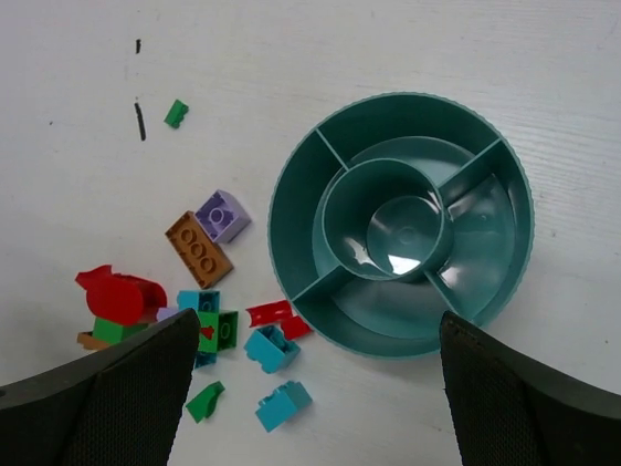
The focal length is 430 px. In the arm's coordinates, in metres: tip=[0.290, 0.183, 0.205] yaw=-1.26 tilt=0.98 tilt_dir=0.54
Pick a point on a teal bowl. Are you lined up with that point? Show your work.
Teal bowl: pixel (403, 218)
Going straight down, the gripper lands at: (402, 308)
Error right in the image ≈ 0.002 m
Error up in the image ≈ 0.064 m
Image right, in the arm's axes = (cos(yaw), sin(yaw)) = (cos(-1.26), sin(-1.26)) = (0.306, -0.952)
Image up, in the arm's axes = (-sin(yaw), cos(yaw)) = (0.952, 0.306)
Move = error right × image right + error up × image up = 0.002 × (0.306, -0.952) + 0.064 × (0.952, 0.306) = (0.062, 0.018) m
Target = tip + move = (0.290, 0.183) + (0.062, 0.018) = (0.352, 0.201) m
Length of the move = √(0.062² + 0.018²) = 0.065 m
Lined up (within 0.02 m)? 0.065 ≥ 0.02, so no
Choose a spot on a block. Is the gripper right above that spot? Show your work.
Block: pixel (201, 255)
Going straight down, the gripper lands at: (402, 308)
Error right in the image ≈ -0.175 m
Error up in the image ≈ 0.043 m
Image right, in the arm's axes = (cos(yaw), sin(yaw)) = (cos(-1.26), sin(-1.26)) = (0.306, -0.952)
Image up, in the arm's axes = (-sin(yaw), cos(yaw)) = (0.952, 0.306)
Move = error right × image right + error up × image up = -0.175 × (0.306, -0.952) + 0.043 × (0.952, 0.306) = (-0.013, 0.180) m
Target = tip + move = (0.290, 0.183) + (-0.013, 0.180) = (0.277, 0.363) m
Length of the move = √((-0.013)² + 0.180²) = 0.180 m
Lined up (within 0.02 m)? 0.180 ≥ 0.02, so no
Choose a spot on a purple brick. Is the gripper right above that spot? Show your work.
Purple brick: pixel (221, 216)
Going straight down, the gripper lands at: (402, 308)
Error right in the image ≈ -0.156 m
Error up in the image ≈ 0.075 m
Image right, in the arm's axes = (cos(yaw), sin(yaw)) = (cos(-1.26), sin(-1.26)) = (0.306, -0.952)
Image up, in the arm's axes = (-sin(yaw), cos(yaw)) = (0.952, 0.306)
Move = error right × image right + error up × image up = -0.156 × (0.306, -0.952) + 0.075 × (0.952, 0.306) = (0.024, 0.171) m
Target = tip + move = (0.290, 0.183) + (0.024, 0.171) = (0.314, 0.354) m
Length of the move = √(0.024² + 0.171²) = 0.173 m
Lined up (within 0.02 m)? 0.173 ≥ 0.02, so no
